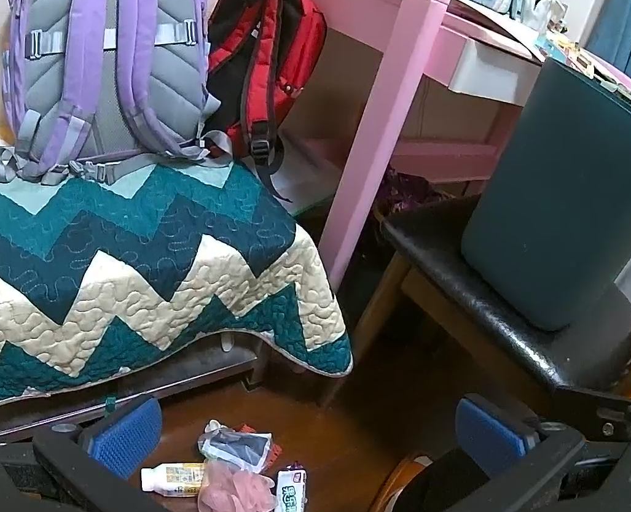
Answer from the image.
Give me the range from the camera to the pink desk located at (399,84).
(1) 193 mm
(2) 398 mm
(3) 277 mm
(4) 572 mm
4
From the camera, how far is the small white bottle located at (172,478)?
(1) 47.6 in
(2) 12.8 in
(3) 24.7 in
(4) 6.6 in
3
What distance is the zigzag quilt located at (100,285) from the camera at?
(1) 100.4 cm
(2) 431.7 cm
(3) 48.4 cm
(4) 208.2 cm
3
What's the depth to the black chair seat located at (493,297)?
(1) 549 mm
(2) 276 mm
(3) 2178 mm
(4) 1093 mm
1
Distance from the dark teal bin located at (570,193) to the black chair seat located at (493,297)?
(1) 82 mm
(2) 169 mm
2
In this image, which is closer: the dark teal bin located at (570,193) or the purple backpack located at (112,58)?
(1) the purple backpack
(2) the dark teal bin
2
